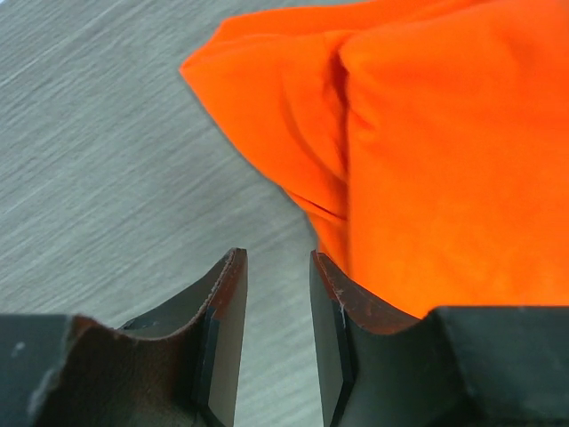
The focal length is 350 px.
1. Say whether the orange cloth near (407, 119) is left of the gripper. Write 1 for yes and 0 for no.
0
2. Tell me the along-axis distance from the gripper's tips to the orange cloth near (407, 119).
About 0.047 metres.
